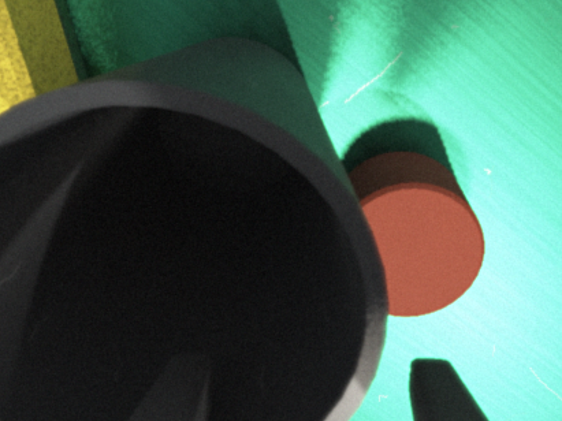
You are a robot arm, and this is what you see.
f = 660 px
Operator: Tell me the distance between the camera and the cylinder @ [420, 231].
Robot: 166mm
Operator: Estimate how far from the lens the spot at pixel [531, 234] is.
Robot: 194mm
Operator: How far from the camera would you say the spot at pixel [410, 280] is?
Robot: 172mm
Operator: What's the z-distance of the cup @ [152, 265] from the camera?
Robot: 150mm
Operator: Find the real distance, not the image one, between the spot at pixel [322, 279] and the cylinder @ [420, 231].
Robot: 51mm
